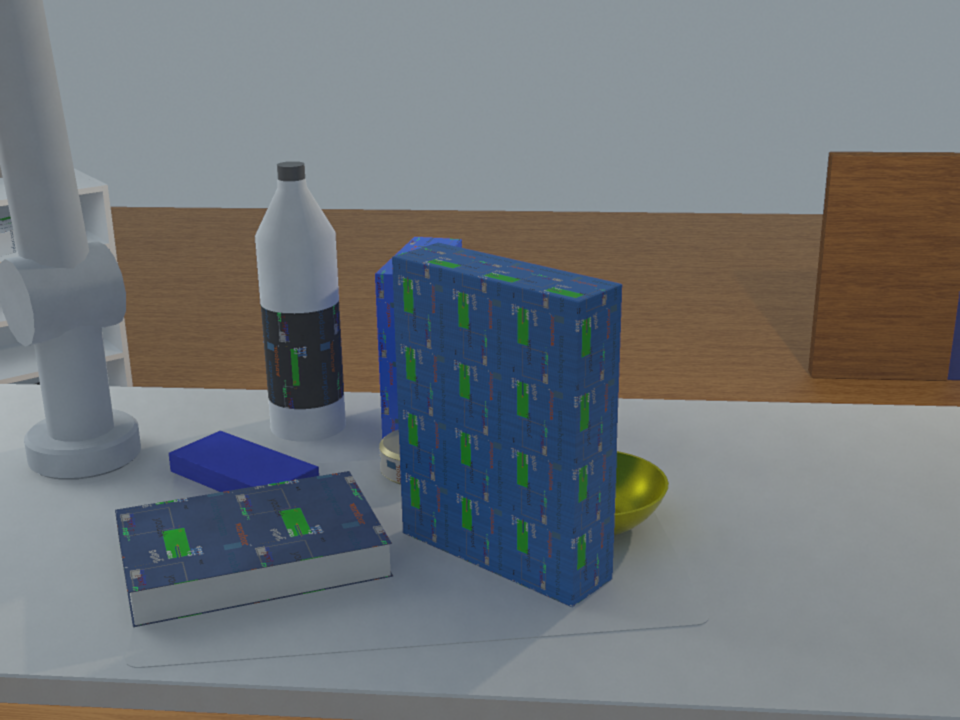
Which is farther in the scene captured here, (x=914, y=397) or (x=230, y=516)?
(x=914, y=397)

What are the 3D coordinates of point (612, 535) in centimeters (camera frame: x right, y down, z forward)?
(11.8, 15.6, 106.1)

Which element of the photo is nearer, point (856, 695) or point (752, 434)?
point (856, 695)

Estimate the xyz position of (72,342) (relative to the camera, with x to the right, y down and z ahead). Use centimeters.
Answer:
(-42.8, -1.8, 125.3)

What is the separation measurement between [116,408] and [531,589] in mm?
649

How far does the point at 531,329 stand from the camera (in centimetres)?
97.7

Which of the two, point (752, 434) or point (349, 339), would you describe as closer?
point (752, 434)

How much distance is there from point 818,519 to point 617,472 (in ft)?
0.67

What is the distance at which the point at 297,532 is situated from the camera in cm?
109.6

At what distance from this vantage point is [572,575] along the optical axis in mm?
1025

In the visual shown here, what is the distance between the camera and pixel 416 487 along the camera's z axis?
3.704ft

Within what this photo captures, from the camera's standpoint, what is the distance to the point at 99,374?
1.28 meters

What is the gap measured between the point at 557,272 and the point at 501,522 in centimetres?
23.1

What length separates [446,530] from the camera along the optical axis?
3.668 feet

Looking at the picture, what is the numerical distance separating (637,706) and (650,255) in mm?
4145

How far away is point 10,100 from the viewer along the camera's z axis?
3.868ft

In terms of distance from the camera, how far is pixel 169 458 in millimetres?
1288
